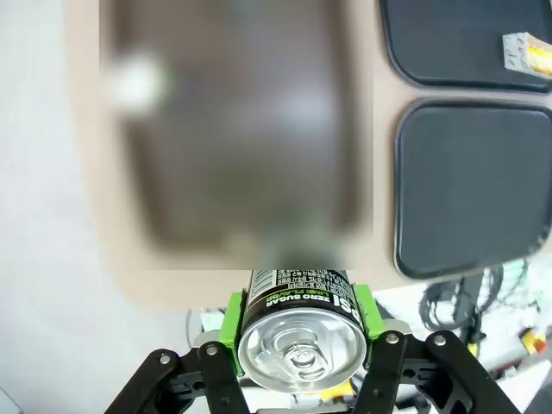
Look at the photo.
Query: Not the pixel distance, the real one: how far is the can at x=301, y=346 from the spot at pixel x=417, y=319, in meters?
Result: approx 0.666m
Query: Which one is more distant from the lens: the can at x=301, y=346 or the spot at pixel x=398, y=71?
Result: The spot at pixel x=398, y=71 is more distant.
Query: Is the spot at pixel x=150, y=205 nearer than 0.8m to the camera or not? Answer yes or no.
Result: Yes
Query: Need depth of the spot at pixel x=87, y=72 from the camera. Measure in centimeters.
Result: I'd estimate 33.4cm.
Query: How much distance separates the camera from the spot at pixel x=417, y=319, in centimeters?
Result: It's 65.2cm away.
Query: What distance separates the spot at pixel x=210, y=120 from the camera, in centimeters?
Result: Roughly 36.1cm from the viewpoint.
